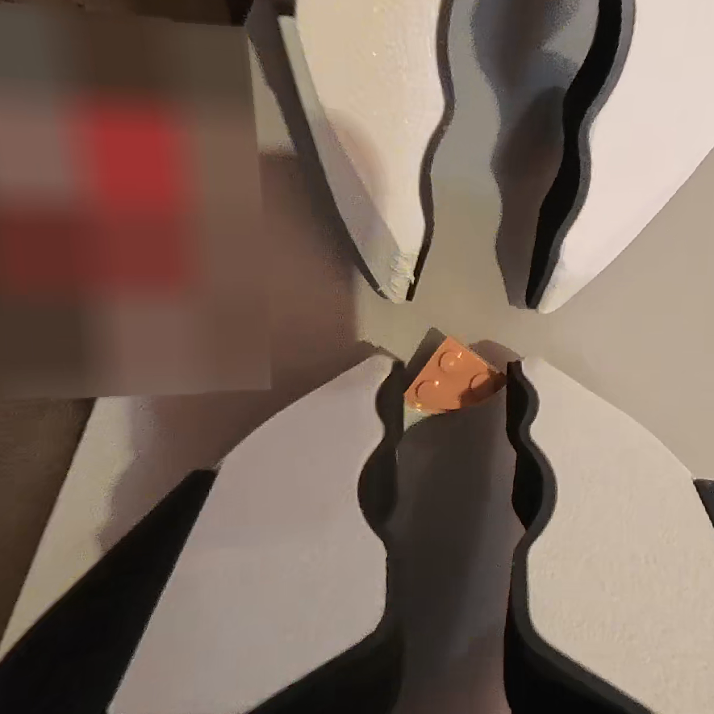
> depth from camera for the small orange-brown studded lego plate located at x=448, y=379
(Unit: inches) Round it. Tell me briefly.
Depth: 5 in.
> depth from camera for the point at x=590, y=496
(Unit: inches) Round it. Tell me briefly.
Depth: 3 in.
> depth from camera for the point at x=301, y=85
(Unit: inches) Round it. Tell me briefly.
Depth: 4 in.
> depth from camera for the point at x=687, y=292
(Unit: inches) Round it. Tell me briefly.
Depth: 6 in.
> depth from camera for the point at x=649, y=453
(Unit: inches) Round it. Tell me briefly.
Depth: 4 in.
